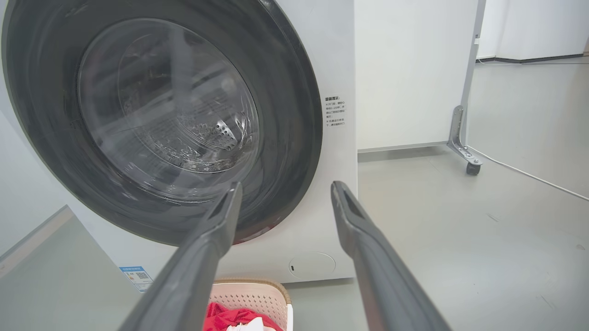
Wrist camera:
am i right that the surface at (446, 113) is further from camera than the laundry basket @ (254, 288)
Answer: yep
Checking: how far is the surface at (49, 245) from my camera right now (cm)?
Answer: I'd estimate 96.9 cm.
Find which of the surface at (165, 65) and the surface at (369, 141) lies farther from the camera.
Answer: The surface at (369, 141) is deeper.
